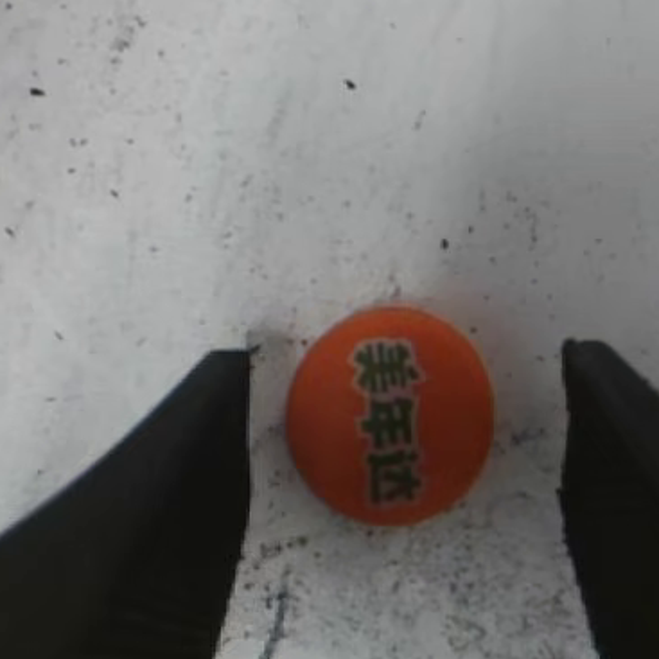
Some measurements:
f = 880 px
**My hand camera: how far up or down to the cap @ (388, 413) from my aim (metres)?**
up 0.002 m

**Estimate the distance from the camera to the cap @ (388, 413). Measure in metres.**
0.118 m

